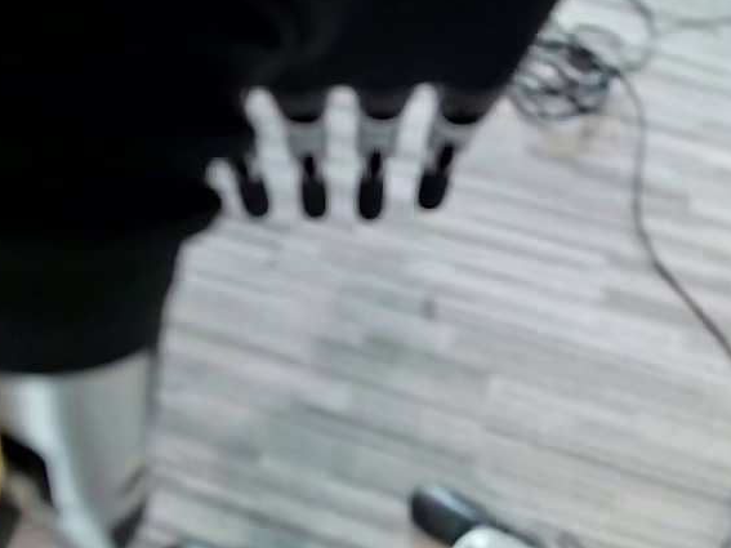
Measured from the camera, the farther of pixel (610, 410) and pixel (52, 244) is pixel (610, 410).
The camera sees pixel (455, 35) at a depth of 8.6 centimeters.
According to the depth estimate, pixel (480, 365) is 67.6 centimeters from the camera.
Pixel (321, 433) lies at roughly 62.3 centimeters from the camera.
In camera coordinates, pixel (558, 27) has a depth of 96.3 centimeters.
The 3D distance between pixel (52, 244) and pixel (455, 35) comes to 11.4 centimeters.
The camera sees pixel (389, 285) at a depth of 71.7 centimeters.
